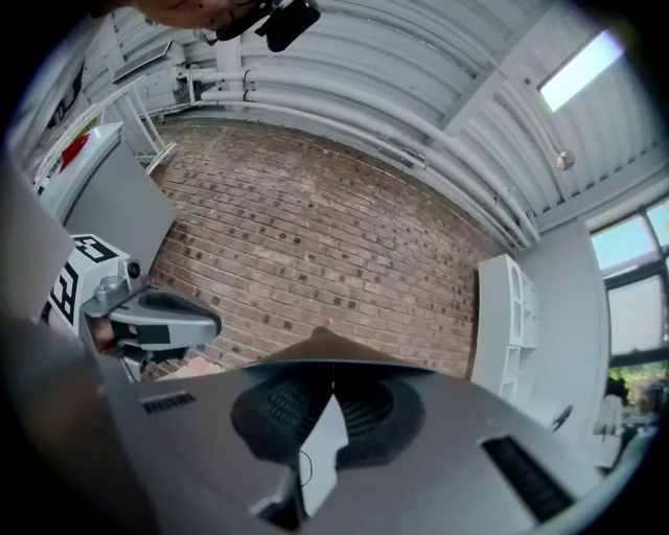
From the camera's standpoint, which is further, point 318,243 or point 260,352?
point 318,243

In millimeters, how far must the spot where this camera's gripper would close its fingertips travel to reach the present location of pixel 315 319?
663

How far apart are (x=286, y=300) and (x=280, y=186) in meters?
0.67

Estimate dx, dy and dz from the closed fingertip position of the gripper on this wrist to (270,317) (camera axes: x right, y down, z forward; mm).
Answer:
(-294, 177, 577)

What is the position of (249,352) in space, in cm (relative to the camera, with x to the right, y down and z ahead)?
(-39.2, 38.9, 61.8)

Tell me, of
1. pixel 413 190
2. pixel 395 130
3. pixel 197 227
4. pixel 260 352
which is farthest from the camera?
pixel 413 190

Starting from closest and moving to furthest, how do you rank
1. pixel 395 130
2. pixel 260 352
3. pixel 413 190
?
1. pixel 260 352
2. pixel 395 130
3. pixel 413 190

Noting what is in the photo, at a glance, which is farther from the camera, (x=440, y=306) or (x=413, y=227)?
(x=413, y=227)

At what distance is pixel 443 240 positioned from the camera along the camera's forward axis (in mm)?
1117

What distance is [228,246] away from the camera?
2.335 feet

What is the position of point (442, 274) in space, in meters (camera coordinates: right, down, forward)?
(0.780, 0.050, 1.020)

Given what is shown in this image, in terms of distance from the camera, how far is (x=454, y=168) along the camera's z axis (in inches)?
39.48

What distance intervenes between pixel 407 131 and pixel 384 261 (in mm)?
1327

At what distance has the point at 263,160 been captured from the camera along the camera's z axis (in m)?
0.90

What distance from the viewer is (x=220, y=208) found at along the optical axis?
0.75m

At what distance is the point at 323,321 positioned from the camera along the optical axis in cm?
74.0

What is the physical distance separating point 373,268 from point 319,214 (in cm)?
43.7

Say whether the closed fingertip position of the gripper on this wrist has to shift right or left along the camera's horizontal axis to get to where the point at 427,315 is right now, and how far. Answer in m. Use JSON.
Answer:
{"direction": "right", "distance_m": 0.589}

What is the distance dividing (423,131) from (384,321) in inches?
52.29

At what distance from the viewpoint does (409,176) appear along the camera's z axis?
123.4 centimetres

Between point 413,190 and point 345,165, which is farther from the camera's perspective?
point 413,190

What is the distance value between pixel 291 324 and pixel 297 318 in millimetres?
41

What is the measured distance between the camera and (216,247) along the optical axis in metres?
0.69

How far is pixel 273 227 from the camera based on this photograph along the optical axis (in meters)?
0.79

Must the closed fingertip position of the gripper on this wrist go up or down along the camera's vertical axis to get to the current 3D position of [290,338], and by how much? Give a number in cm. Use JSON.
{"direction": "down", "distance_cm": 27.4}

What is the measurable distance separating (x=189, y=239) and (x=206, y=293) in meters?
0.32

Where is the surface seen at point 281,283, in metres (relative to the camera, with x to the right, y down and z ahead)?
(-0.258, 0.078, 0.735)
